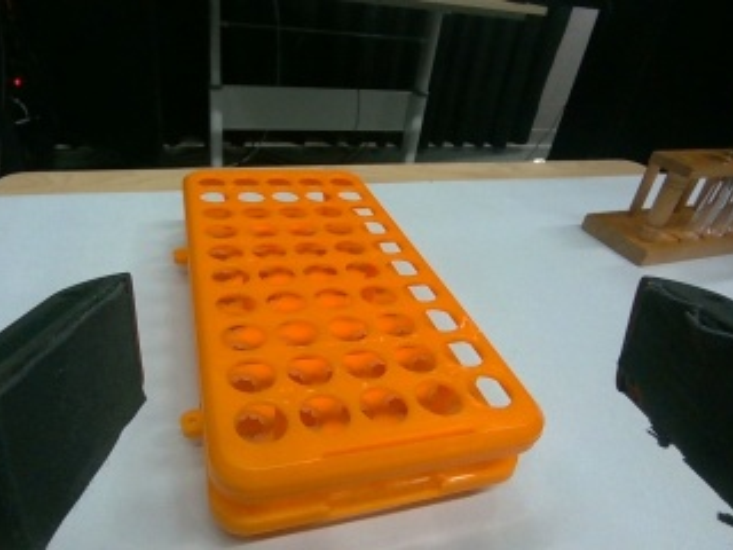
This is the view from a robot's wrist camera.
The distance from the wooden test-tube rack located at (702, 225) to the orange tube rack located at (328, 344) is 40.6 cm.
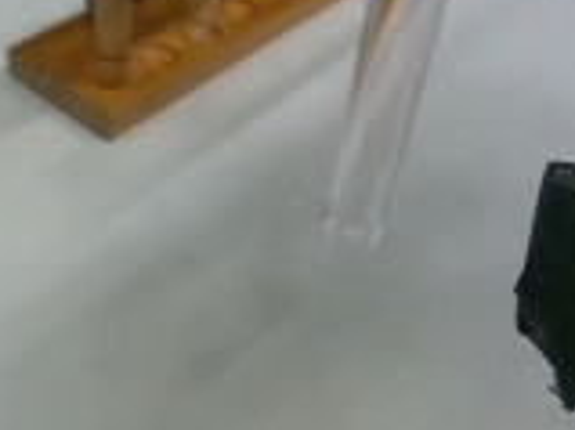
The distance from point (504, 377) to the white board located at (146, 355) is 11.7 cm.
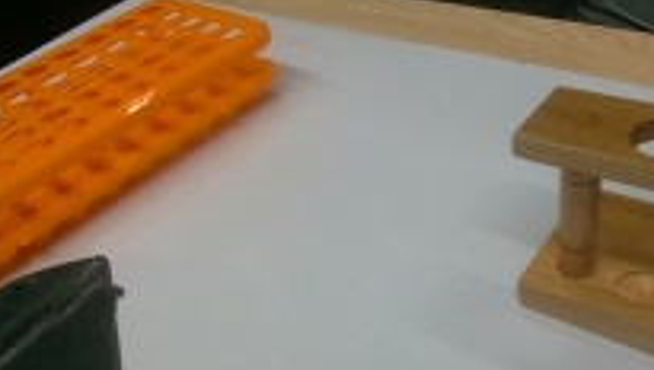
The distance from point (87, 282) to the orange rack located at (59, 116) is 35.5 cm.
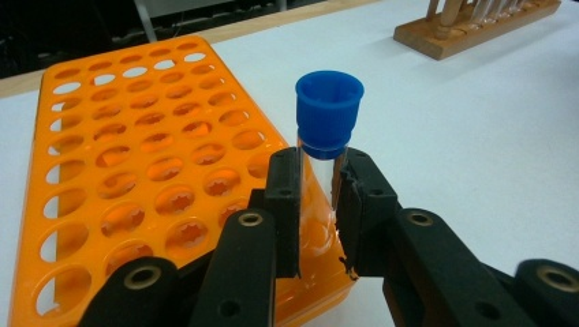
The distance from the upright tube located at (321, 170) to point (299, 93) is 2.3 cm.
